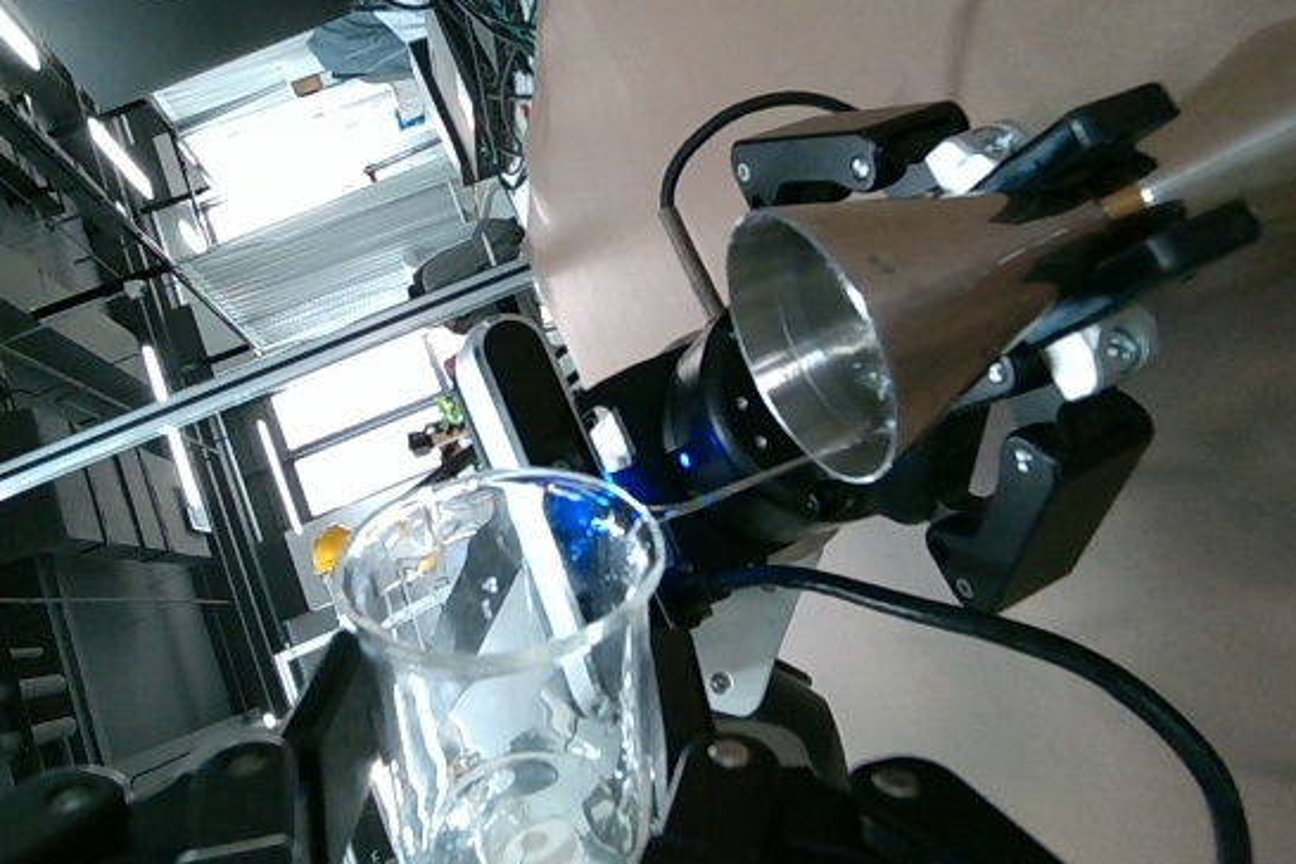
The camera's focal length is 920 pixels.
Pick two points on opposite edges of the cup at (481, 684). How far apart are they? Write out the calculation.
Physical size ≈ 4.2 cm
Edges: (378, 684), (653, 684)
Size in pixels = 653 - 378 = 275 px
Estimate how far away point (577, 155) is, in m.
0.89
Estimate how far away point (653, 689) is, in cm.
13.9
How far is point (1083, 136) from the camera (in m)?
0.16
